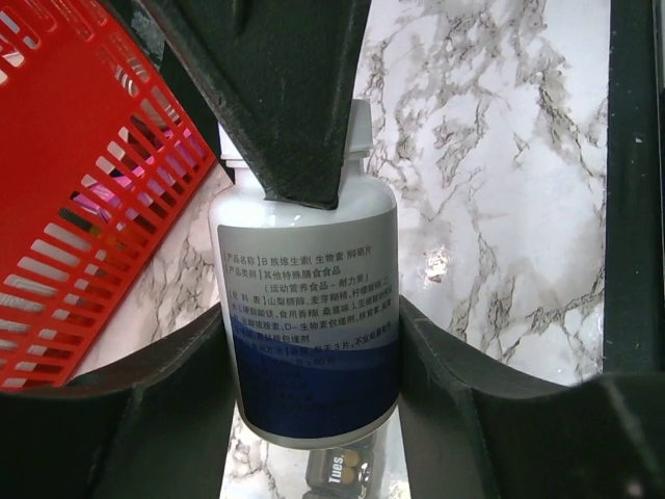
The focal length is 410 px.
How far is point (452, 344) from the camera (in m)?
0.098
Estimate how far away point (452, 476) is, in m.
0.073
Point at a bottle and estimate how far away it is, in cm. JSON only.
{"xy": [308, 274], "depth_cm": 9.6}
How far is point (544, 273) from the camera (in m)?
0.279
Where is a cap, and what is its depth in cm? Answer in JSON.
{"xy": [358, 132], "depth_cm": 10.1}
